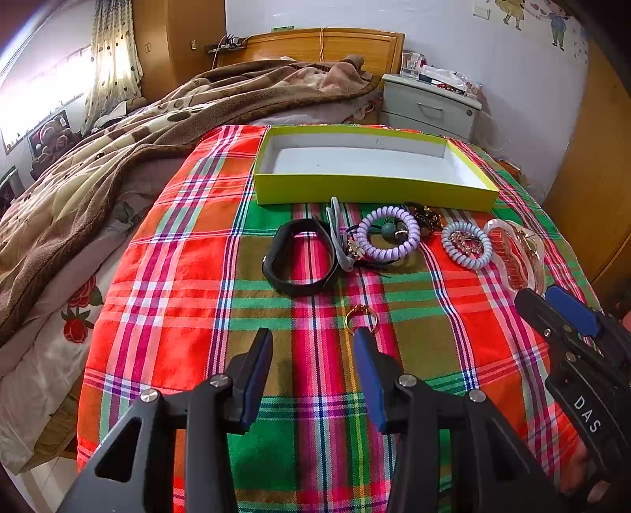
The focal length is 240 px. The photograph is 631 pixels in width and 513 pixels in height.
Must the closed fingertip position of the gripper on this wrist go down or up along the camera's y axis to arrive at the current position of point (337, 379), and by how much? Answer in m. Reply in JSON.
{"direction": "down", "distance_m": 0.028}

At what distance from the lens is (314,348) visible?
14.3cm

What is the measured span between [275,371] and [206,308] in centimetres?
6.6

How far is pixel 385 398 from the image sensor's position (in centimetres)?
7.0

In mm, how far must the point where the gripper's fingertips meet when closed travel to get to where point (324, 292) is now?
44

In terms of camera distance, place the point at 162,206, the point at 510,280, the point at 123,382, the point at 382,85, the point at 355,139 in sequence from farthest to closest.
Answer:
1. the point at 382,85
2. the point at 355,139
3. the point at 162,206
4. the point at 510,280
5. the point at 123,382

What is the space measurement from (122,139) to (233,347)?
0.86 metres

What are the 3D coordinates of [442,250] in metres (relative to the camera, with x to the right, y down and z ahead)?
(0.117, -0.018, 0.195)

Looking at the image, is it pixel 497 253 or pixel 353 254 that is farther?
pixel 497 253

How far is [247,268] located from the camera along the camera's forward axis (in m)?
0.18

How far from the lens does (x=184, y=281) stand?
17.0cm

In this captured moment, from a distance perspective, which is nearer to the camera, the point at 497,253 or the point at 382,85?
the point at 497,253

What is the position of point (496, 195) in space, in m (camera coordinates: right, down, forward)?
(0.219, -0.090, 0.216)

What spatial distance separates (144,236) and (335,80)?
0.89m

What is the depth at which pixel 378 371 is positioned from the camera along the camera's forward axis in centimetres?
8.3

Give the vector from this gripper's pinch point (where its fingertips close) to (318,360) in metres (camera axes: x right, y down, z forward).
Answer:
(0.004, 0.018, 0.008)

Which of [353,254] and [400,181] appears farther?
[400,181]

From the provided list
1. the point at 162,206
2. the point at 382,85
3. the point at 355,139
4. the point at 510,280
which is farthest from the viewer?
the point at 382,85

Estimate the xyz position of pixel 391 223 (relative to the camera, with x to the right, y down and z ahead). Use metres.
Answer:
(0.068, -0.041, 0.199)

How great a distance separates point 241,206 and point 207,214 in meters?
0.04

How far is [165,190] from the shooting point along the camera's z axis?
0.26 meters

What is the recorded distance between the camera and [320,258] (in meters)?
0.19

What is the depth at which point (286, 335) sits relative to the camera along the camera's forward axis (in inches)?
5.83

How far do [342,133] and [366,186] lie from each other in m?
0.15

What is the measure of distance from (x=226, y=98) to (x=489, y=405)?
111.3 centimetres

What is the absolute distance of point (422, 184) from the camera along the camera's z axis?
213 mm

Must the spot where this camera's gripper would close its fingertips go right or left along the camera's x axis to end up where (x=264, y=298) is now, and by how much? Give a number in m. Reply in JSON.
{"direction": "left", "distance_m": 0.033}
